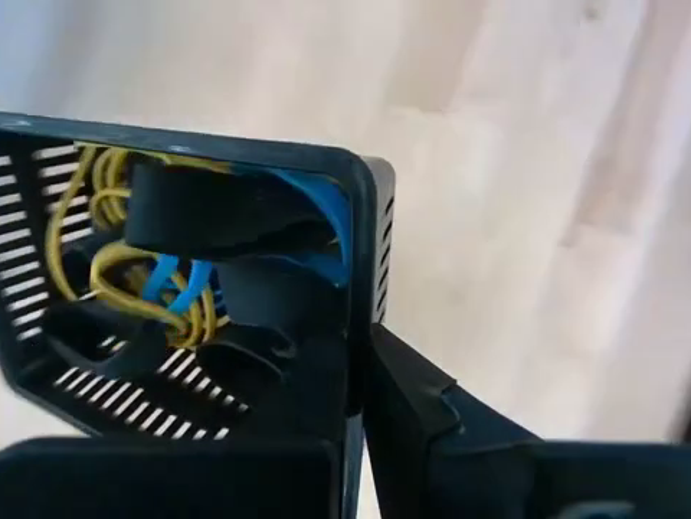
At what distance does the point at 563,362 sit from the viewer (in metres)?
0.302

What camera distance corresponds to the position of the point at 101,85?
1.138 ft

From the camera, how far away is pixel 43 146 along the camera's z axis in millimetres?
173

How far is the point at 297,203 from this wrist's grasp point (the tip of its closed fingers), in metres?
0.043

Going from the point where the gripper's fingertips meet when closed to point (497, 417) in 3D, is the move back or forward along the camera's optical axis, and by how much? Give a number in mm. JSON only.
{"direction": "back", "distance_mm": 44}

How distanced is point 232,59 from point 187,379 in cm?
24.6

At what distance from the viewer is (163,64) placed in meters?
0.341

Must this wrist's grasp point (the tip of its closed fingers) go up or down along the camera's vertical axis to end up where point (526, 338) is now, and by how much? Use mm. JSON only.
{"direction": "down", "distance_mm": 30}

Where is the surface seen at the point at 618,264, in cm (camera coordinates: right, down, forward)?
(16.8, 0.3, 30.1)

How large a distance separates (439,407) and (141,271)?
5.13 inches

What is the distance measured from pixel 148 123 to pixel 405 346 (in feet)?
1.045

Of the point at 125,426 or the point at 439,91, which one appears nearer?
the point at 125,426

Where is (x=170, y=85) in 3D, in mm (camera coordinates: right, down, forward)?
(-131, -130, 340)

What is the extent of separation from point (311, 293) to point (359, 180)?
0.167 feet

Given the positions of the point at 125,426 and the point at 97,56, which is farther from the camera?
the point at 97,56

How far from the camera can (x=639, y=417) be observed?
29.6 cm

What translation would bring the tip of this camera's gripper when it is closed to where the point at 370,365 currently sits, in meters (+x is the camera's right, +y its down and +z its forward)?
(0.003, 0.000, -0.022)

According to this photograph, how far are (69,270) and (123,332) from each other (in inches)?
1.40

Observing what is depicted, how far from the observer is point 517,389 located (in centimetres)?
30.4

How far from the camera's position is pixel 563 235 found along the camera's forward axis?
1.000 feet

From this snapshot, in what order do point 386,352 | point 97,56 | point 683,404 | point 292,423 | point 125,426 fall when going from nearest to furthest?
point 292,423, point 386,352, point 125,426, point 683,404, point 97,56

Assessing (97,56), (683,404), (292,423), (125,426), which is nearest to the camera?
(292,423)

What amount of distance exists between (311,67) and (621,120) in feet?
0.665

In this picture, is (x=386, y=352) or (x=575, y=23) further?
(x=575, y=23)

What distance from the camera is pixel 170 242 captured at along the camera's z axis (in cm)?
13.2

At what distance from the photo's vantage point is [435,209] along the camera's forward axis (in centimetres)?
31.4

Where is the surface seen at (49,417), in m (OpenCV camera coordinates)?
(-0.229, 0.122, 0.339)
